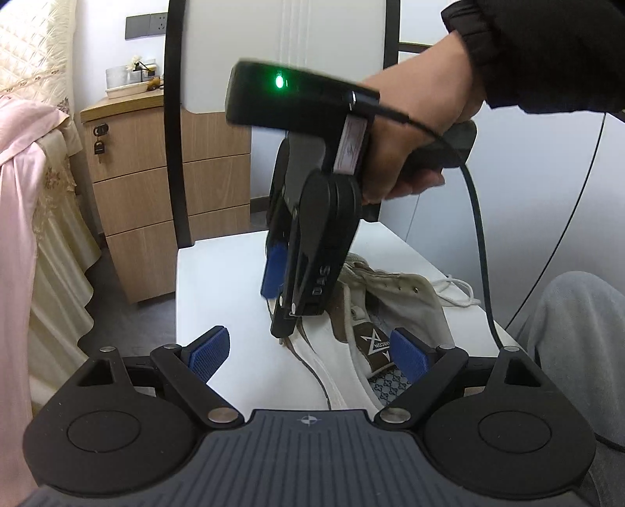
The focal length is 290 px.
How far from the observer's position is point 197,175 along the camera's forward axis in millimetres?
656

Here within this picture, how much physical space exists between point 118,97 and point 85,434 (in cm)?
83.3

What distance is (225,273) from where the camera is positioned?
363mm

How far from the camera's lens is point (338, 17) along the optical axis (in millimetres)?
312

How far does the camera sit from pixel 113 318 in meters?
0.74

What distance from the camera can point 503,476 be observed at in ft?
0.11

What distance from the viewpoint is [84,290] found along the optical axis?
0.57 m

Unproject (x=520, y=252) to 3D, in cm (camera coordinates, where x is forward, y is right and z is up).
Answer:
(47.5, 42.4, 1.9)

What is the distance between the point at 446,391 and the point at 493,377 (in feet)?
0.05

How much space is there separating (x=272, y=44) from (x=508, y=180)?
19.06 inches

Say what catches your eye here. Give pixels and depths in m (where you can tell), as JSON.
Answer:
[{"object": "brown-and-white shoe", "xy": [363, 312]}, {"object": "white chair seat", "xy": [242, 296], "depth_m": 0.332}]

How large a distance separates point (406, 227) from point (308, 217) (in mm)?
640

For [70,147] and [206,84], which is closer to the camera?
[206,84]

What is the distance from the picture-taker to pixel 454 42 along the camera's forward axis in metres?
0.13

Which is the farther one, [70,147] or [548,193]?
[70,147]

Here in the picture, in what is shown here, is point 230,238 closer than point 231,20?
No

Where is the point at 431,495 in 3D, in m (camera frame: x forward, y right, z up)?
(0.035, 0.021, -0.041)

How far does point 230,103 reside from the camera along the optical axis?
0.413 ft
